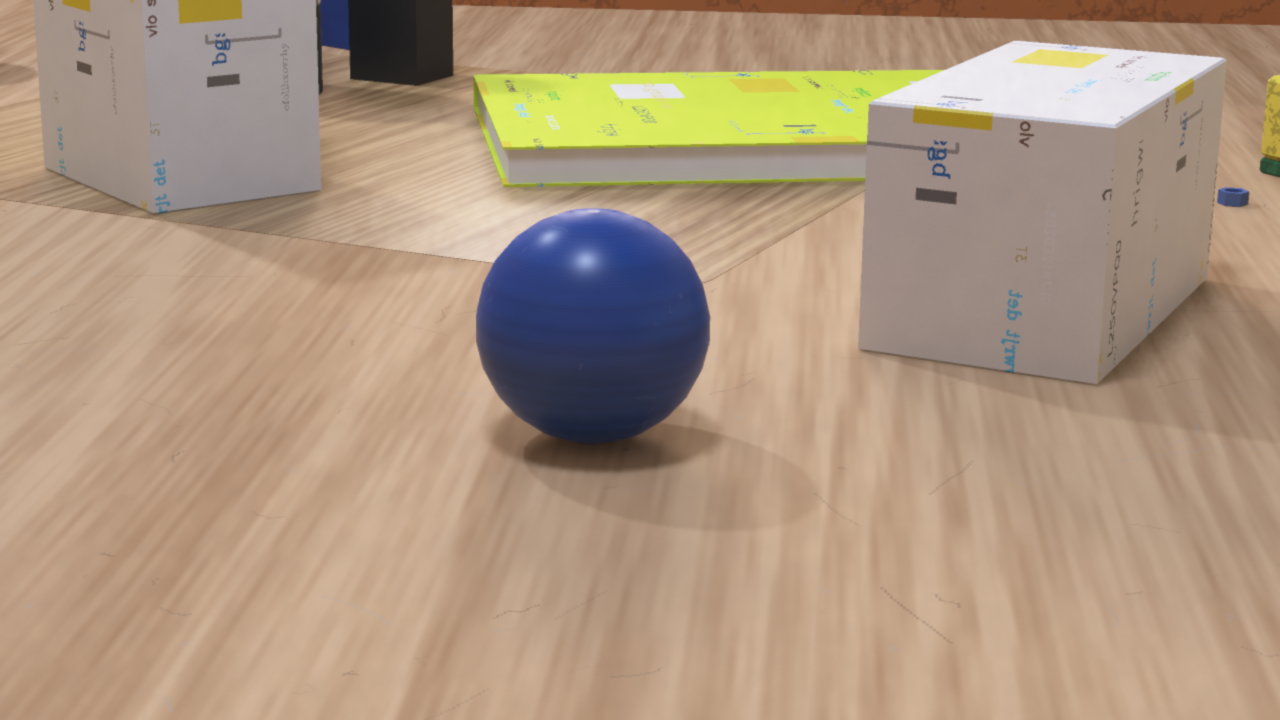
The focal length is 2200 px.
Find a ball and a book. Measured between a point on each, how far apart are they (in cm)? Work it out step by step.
Ball: at (592, 325), depth ≈ 50.4 cm
Book: at (681, 126), depth ≈ 85.0 cm
Difference in the image plane ≈ 8.7 cm
Depth difference = 85.0 − 50.4 = 34.6 cm
Straight-line distance = √(difference in the image plane² + depth difference²) = √(8.7² + 34.6²) = 35.7 cm
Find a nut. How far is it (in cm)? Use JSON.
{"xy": [1233, 197], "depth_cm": 79.5}
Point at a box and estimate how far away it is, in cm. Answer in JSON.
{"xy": [1038, 207], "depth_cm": 58.0}
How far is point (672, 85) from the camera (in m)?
0.94
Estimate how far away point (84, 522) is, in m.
0.48
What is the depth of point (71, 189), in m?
0.80
